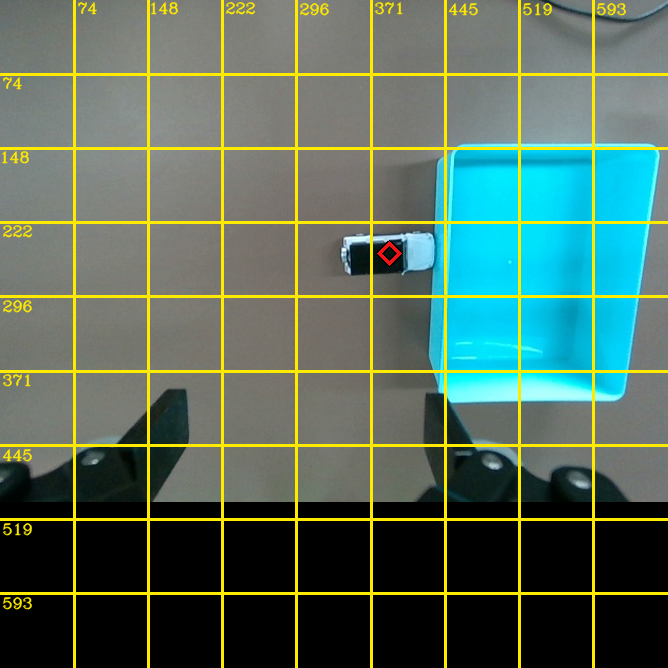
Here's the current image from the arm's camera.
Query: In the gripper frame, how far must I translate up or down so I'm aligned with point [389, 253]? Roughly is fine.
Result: up: 15 millimeters
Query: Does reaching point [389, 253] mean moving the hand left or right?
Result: right
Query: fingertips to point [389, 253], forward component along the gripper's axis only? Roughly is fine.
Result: 372 millimeters
